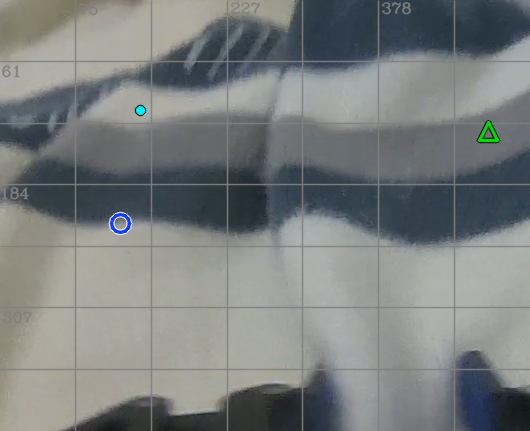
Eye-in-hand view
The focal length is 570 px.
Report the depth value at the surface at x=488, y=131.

19.4cm

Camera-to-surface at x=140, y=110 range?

28.2cm

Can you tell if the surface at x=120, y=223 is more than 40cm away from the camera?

No

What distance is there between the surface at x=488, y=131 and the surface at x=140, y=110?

16.9cm

